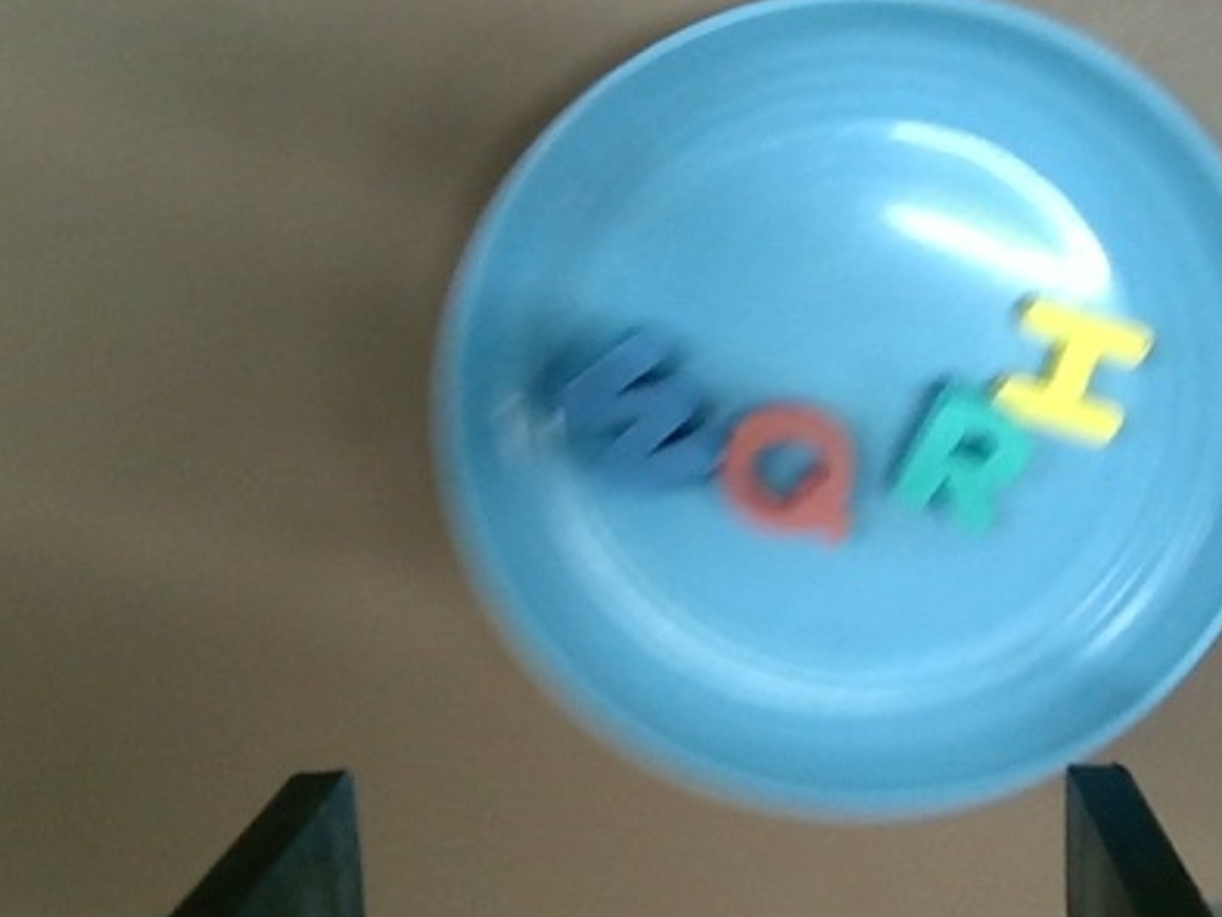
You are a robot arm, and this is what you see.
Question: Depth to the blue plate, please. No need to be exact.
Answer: 0.29 metres

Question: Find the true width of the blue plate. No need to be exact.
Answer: 0.20 metres

